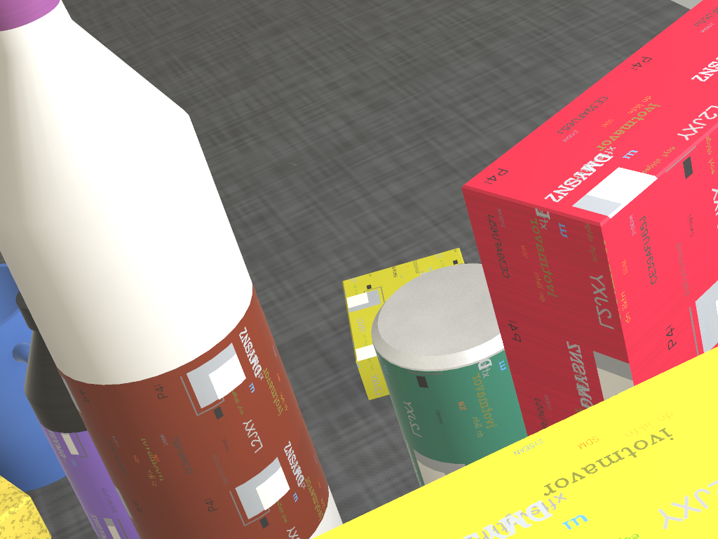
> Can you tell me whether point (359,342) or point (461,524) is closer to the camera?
Point (461,524)
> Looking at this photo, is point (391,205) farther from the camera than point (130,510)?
Yes
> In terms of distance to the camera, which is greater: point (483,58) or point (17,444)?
Point (483,58)
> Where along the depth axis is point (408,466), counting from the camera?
70.4 cm
